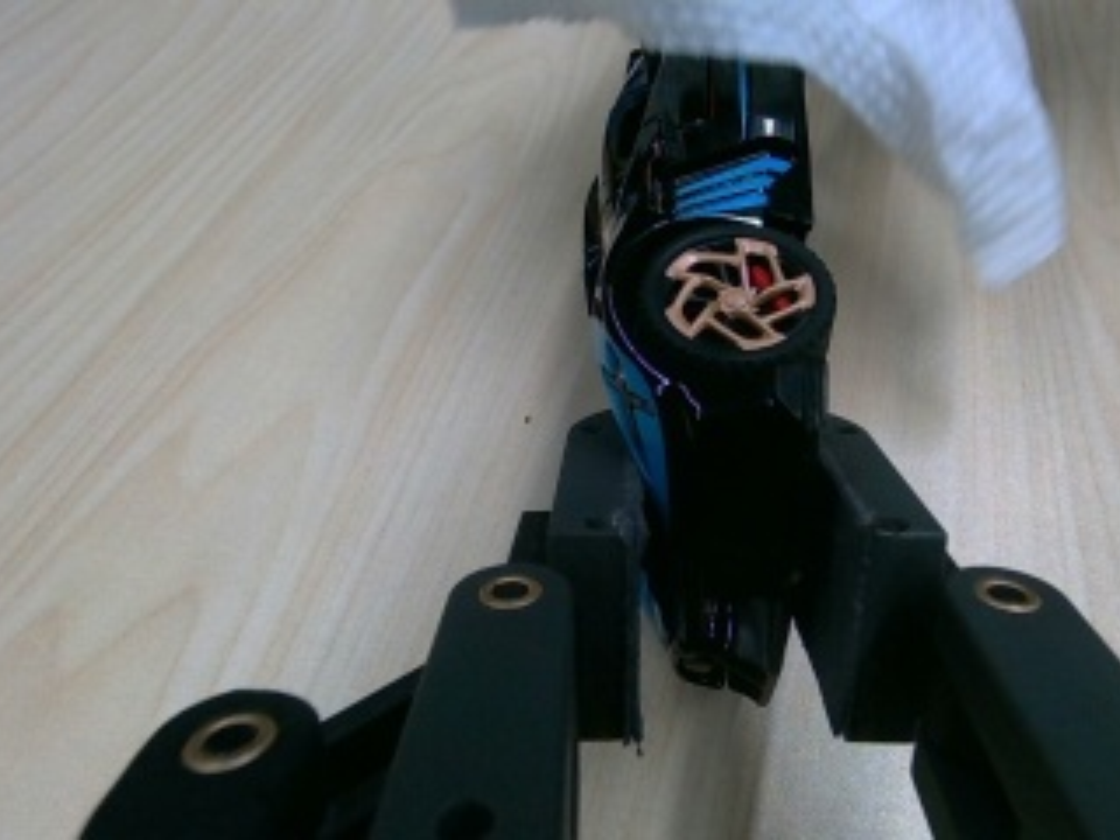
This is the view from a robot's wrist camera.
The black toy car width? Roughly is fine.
2 cm
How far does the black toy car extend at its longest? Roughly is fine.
8 cm
